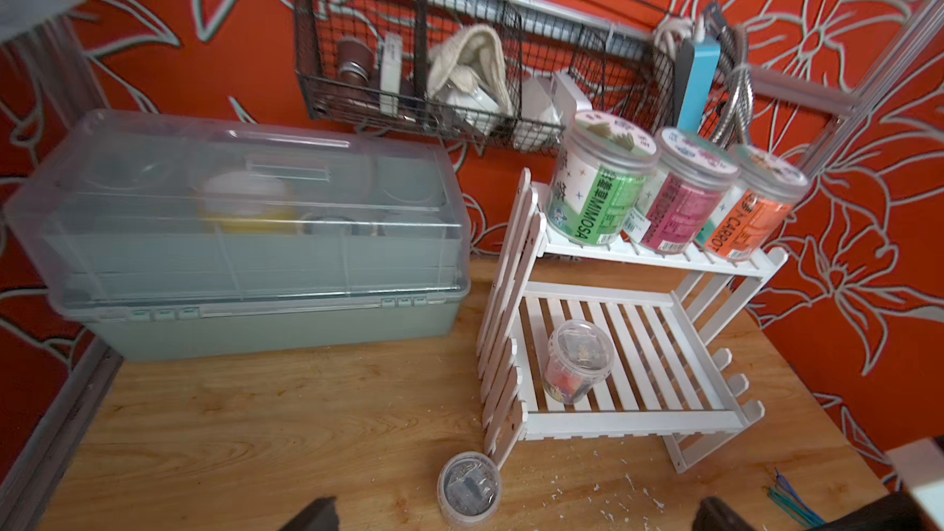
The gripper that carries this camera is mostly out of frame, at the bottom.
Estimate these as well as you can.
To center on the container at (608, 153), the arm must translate right.
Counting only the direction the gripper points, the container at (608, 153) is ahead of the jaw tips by 9.6 inches.
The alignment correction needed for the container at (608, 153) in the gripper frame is 3.0 inches to the right and 2.5 inches up.
